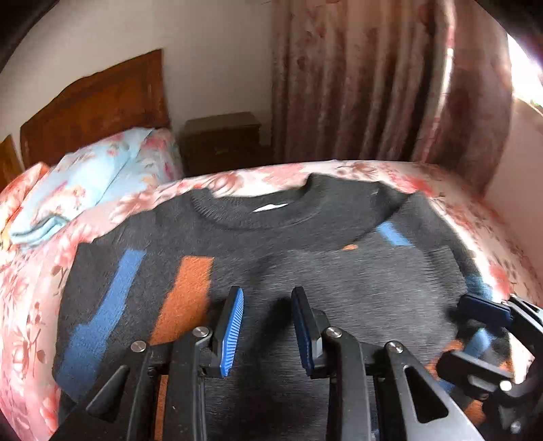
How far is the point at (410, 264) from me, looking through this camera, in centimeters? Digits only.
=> 15.5
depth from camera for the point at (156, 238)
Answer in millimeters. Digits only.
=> 186
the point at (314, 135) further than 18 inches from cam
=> yes
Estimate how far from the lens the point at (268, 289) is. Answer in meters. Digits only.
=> 0.142
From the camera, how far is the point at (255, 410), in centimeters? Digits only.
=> 8.7
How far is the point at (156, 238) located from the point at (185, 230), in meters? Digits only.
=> 0.032
